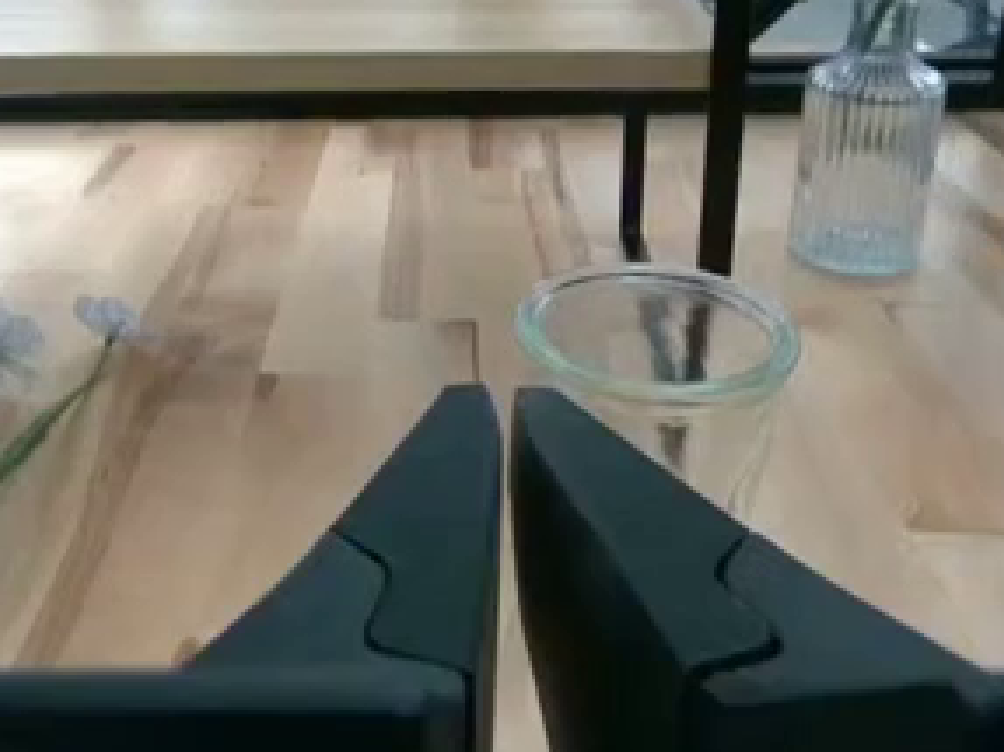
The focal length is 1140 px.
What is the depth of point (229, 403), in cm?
46.6
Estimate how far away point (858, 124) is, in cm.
52.2
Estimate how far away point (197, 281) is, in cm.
55.8
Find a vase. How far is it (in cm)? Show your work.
Position in the image: (869, 89)
Opposite edges: (804, 129), (936, 142)
Span in the image = √((936 − 804)² + (142 − 129)²) = 133 px
Real span ≈ 5.9 cm
Distance = focal length × real span / span in the image = 1140 × 5.9 / 133 = 50.6 cm
